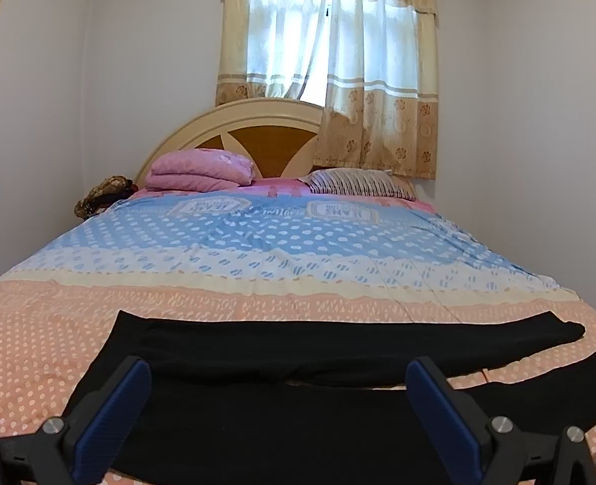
The distance between the lens and the point at (106, 278) is 59 cm.
The distance between the lens and the point at (64, 429) is 5 cm.
The camera depth at the point at (271, 238) is 89 cm.
In this image, the depth of the point at (270, 197) is roughly 142 cm.
The point at (210, 19) lies at roughly 163 cm from the camera.
Seen from the camera, of the point at (333, 275) and the point at (289, 201) the further one is the point at (289, 201).
